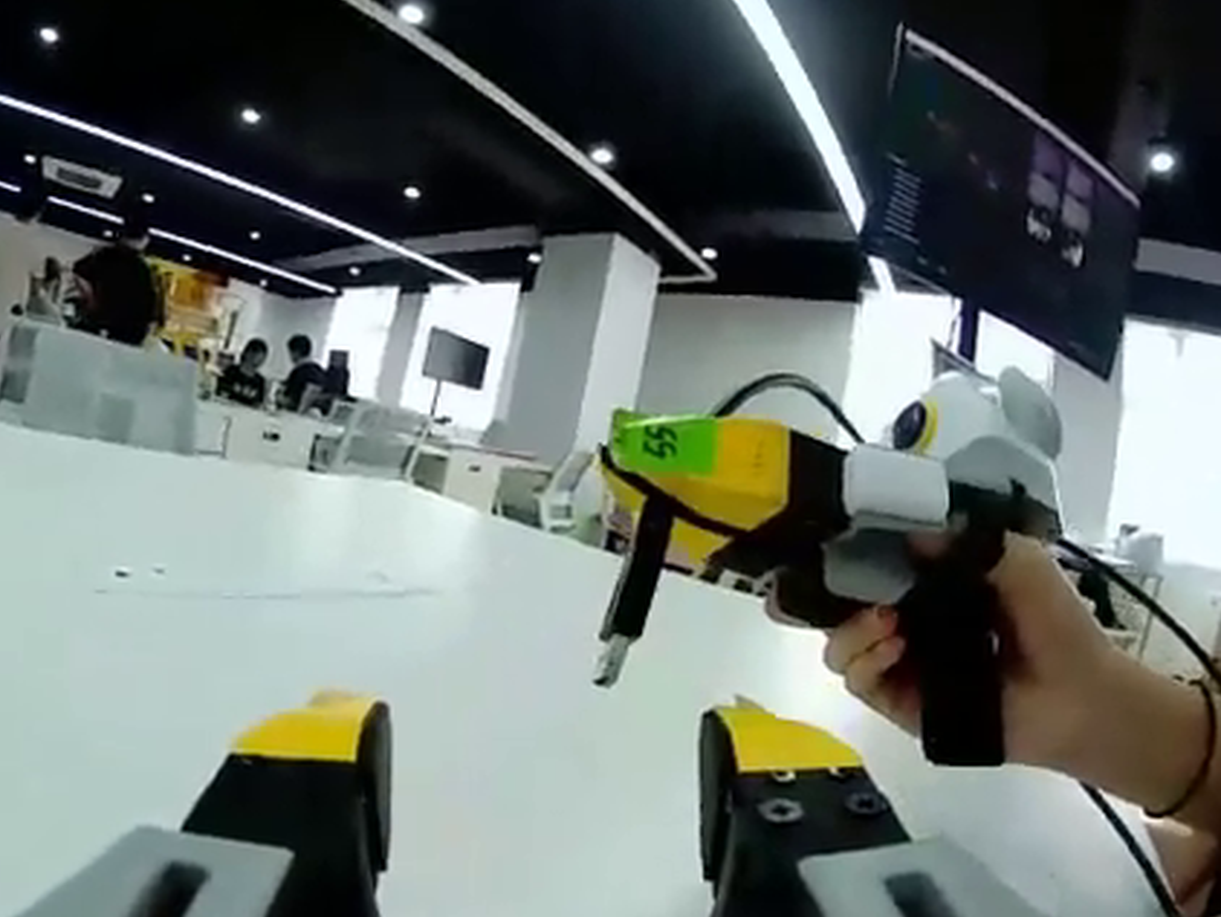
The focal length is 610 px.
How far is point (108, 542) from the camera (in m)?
0.377
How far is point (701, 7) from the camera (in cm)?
225.3
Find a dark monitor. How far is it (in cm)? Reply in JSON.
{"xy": [990, 206], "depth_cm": 66.0}
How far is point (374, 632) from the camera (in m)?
0.381
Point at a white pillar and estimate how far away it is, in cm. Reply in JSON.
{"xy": [585, 308], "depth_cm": 446.8}
